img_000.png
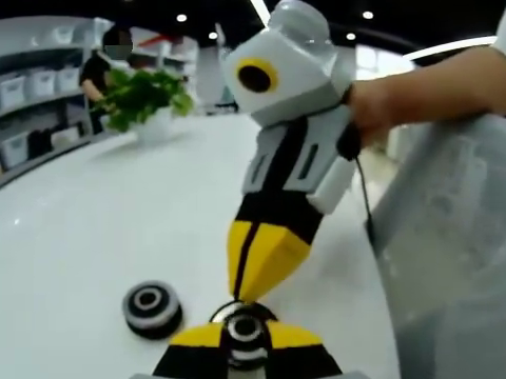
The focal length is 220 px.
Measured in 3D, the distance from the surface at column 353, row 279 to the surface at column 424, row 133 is 19.4 centimetres.
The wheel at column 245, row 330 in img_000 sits 11.3 centimetres from the camera.
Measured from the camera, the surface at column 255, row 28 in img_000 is 424.0 centimetres away.
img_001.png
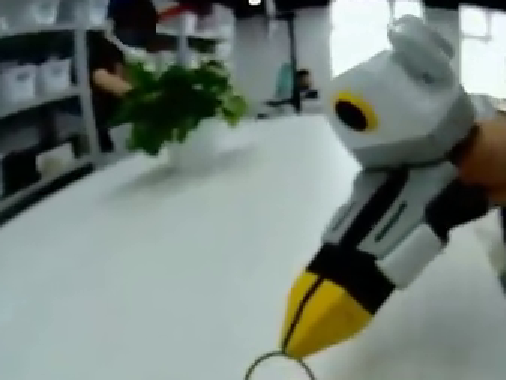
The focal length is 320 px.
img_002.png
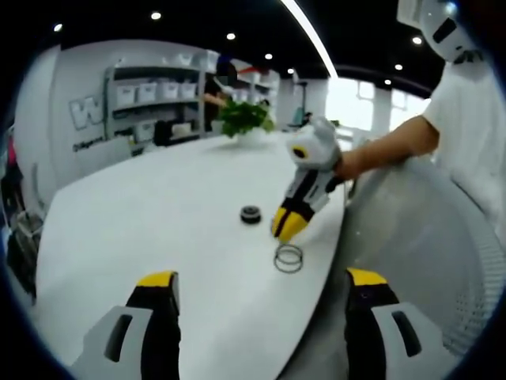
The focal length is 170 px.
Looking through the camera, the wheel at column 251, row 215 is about 32.8 centimetres away.
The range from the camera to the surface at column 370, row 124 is 390.1 centimetres.
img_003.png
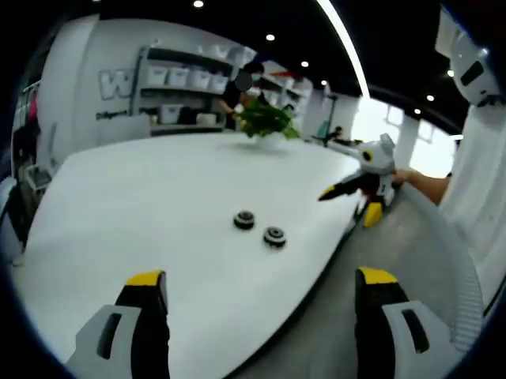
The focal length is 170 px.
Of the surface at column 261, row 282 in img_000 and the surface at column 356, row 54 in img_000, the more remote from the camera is the surface at column 356, row 54 in img_000.
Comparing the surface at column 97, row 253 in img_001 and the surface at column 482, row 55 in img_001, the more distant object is the surface at column 482, row 55 in img_001.
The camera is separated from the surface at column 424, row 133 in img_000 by 20.7 centimetres.
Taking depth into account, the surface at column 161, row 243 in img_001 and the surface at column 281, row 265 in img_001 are 19.2 centimetres apart.
